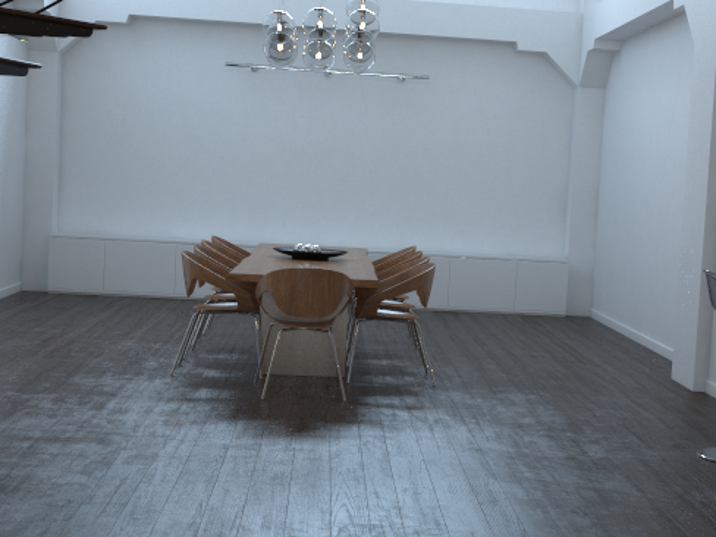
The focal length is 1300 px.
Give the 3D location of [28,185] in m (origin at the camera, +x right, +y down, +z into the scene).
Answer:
(-3.48, -0.88, 14.21)

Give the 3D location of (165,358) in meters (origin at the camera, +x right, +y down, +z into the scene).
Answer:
(-1.41, 0.66, 9.71)

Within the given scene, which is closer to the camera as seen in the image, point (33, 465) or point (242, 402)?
point (33, 465)

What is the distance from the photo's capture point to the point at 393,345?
1109 centimetres

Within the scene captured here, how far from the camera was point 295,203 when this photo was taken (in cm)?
1458

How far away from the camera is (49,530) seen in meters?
5.06

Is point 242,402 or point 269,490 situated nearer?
point 269,490

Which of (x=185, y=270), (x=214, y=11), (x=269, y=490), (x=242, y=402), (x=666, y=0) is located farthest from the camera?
(x=214, y=11)

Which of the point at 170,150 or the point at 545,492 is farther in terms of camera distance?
the point at 170,150

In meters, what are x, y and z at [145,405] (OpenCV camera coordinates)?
(-1.24, 0.81, 7.77)

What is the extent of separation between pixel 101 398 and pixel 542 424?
2.64m

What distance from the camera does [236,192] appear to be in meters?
14.6

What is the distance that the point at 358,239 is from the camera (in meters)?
14.6

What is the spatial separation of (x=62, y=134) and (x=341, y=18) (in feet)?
10.7

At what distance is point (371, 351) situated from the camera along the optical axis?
34.9 ft

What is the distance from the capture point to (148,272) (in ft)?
46.4

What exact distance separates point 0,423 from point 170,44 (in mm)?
8042

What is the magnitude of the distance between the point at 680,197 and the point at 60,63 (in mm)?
6985

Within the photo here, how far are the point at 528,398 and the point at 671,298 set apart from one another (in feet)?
9.76

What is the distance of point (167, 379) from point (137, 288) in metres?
5.51

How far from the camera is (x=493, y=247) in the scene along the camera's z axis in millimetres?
14668

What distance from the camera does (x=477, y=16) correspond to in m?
14.2

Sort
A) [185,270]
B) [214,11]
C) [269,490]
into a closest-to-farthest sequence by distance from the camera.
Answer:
[269,490], [185,270], [214,11]
